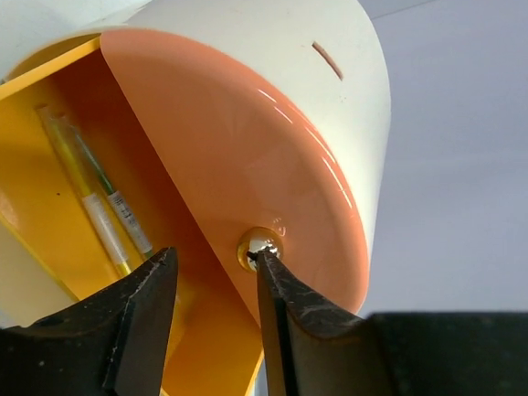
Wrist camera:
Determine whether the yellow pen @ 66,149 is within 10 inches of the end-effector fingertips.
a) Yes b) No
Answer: a) Yes
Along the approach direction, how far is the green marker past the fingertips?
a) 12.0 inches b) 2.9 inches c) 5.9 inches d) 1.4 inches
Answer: b) 2.9 inches
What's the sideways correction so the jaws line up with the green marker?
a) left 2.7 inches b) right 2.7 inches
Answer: a) left 2.7 inches
